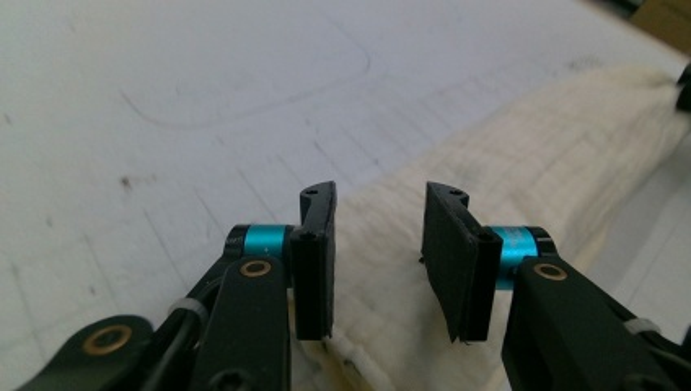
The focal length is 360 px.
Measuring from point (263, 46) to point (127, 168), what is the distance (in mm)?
113

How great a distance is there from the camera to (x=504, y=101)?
23.5 centimetres

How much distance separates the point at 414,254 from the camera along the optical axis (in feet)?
0.456

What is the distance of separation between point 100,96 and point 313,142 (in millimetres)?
100

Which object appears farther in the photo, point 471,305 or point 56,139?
point 56,139

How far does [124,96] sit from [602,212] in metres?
0.246

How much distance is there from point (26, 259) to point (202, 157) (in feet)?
0.225

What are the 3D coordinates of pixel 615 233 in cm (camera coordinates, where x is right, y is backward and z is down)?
(13.9, -18.1, 2.0)

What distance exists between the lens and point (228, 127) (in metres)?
0.167

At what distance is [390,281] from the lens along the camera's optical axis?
129 millimetres

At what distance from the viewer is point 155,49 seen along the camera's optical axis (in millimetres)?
190

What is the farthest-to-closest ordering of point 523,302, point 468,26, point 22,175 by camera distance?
1. point 468,26
2. point 22,175
3. point 523,302

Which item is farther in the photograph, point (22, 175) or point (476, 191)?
point (476, 191)

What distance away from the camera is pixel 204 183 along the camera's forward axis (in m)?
0.146

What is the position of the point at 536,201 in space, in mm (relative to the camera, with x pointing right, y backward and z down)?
(91, -168, 3)

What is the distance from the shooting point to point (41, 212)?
0.406 ft

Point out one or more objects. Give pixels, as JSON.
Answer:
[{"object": "cloth", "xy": [528, 163]}]

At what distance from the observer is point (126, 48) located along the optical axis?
0.186 m
